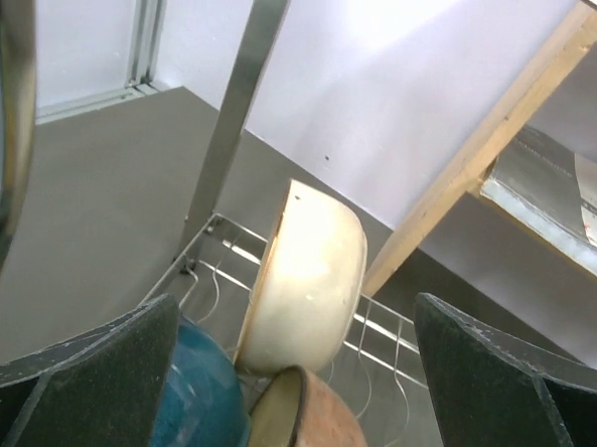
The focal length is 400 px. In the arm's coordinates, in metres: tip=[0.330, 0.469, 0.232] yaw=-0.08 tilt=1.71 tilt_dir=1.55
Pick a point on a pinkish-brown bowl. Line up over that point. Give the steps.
Pinkish-brown bowl: pixel (307, 438)
Spot straight below the gripper: (233, 397)
Offset right in the image: about 0.027 m
Offset up in the image: about -0.027 m
Image right, in the arm's axes = (cos(yaw), sin(yaw)) = (cos(-0.08), sin(-0.08)) = (0.997, -0.080)
Image up, in the arm's axes = (-sin(yaw), cos(yaw)) = (0.080, 0.997)
Move = offset right * image right + offset up * image up = 0.027 * (0.997, -0.080) + (-0.027) * (0.080, 0.997) = (0.025, -0.029) m
Target = tip + move = (0.330, 0.469) + (0.025, -0.029) = (0.355, 0.440) m
Distance to move = sqrt(0.025^2 + (-0.029)^2) = 0.038 m
Lined up already (within 0.02 m)? 0.038 >= 0.02, so no
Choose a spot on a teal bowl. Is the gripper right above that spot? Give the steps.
Teal bowl: pixel (201, 425)
Spot straight below the gripper: (233, 397)
Offset right in the image: about -0.014 m
Offset up in the image: about -0.020 m
Image right, in the arm's axes = (cos(yaw), sin(yaw)) = (cos(-0.08), sin(-0.08)) = (0.997, -0.080)
Image up, in the arm's axes = (-sin(yaw), cos(yaw)) = (0.080, 0.997)
Move = offset right * image right + offset up * image up = -0.014 * (0.997, -0.080) + (-0.020) * (0.080, 0.997) = (-0.016, -0.019) m
Target = tip + move = (0.330, 0.469) + (-0.016, -0.019) = (0.314, 0.450) m
Distance to move = sqrt((-0.016)^2 + (-0.019)^2) = 0.025 m
Lined up (within 0.02 m)? 0.025 >= 0.02, so no
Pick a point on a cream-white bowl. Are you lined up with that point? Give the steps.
Cream-white bowl: pixel (304, 297)
Spot straight below the gripper: (233, 397)
Offset right in the image: about 0.025 m
Offset up in the image: about 0.051 m
Image right, in the arm's axes = (cos(yaw), sin(yaw)) = (cos(-0.08), sin(-0.08)) = (0.997, -0.080)
Image up, in the arm's axes = (-sin(yaw), cos(yaw)) = (0.080, 0.997)
Move = offset right * image right + offset up * image up = 0.025 * (0.997, -0.080) + 0.051 * (0.080, 0.997) = (0.029, 0.049) m
Target = tip + move = (0.330, 0.469) + (0.029, 0.049) = (0.359, 0.518) m
Distance to move = sqrt(0.029^2 + 0.049^2) = 0.057 m
Lined up (within 0.02 m)? 0.057 >= 0.02, so no
